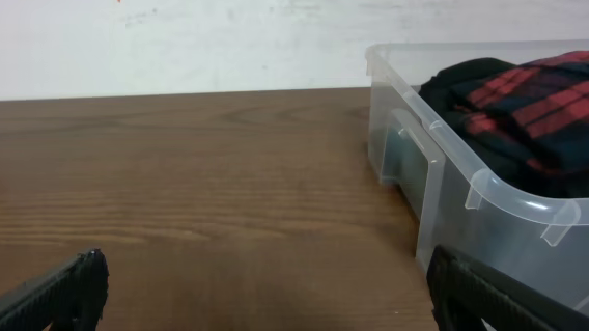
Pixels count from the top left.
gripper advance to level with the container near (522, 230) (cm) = 7
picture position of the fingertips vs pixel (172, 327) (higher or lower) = higher
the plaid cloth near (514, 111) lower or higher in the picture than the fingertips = higher
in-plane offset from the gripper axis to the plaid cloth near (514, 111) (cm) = 20 right and 2 down
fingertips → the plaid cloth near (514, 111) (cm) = 27
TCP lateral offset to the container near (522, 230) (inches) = 6 right
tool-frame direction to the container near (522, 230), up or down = down
